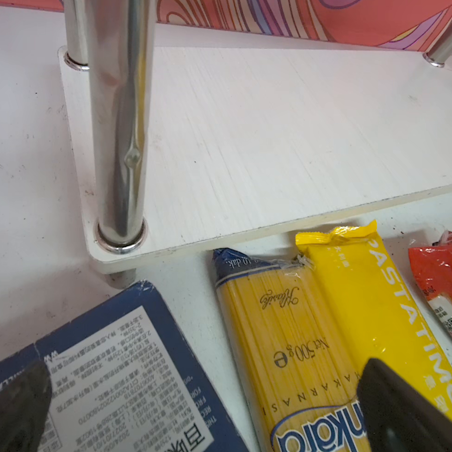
[request] The Barilla box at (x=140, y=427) is on the left or the right of the end effector?
[reply] Left.
[request] Which way in the onboard image, up or down, gets the tool pointing at the Barilla box?
[reply] Down.
